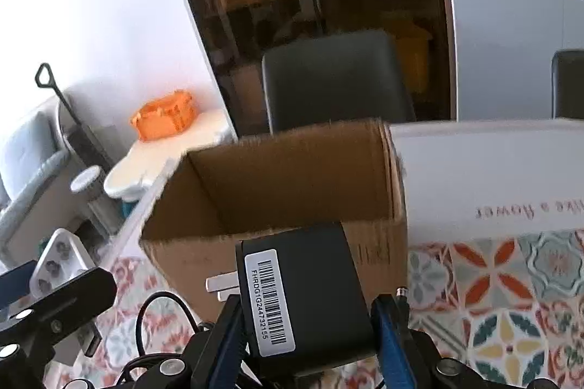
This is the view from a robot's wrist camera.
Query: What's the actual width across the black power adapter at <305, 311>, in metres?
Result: roughly 0.038 m
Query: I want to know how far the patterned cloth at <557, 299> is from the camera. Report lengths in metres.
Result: Maybe 0.289 m.
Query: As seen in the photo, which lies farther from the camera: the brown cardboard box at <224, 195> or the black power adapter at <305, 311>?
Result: The brown cardboard box is the more distant one.
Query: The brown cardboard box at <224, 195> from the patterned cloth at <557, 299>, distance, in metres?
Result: Roughly 0.417 m in a straight line.
